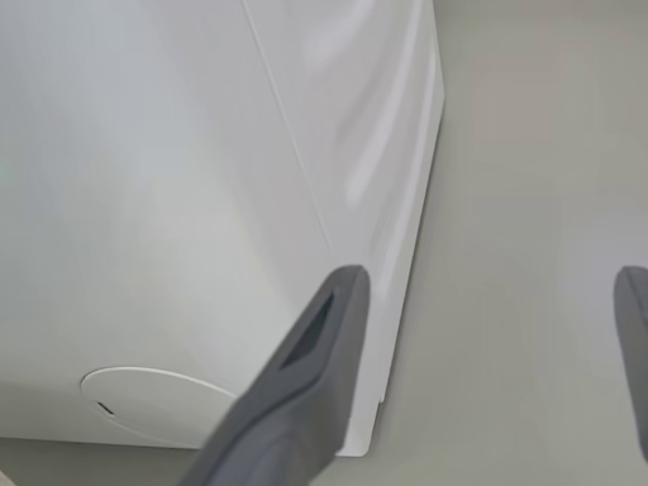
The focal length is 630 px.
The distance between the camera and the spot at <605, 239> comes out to 49.0 cm.
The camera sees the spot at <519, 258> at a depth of 50.3 cm.
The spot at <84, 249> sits 29.2 cm from the camera.
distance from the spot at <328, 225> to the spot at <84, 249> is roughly 10.8 cm
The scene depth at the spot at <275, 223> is 26.7 cm.
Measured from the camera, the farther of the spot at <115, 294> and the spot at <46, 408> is the spot at <46, 408>.
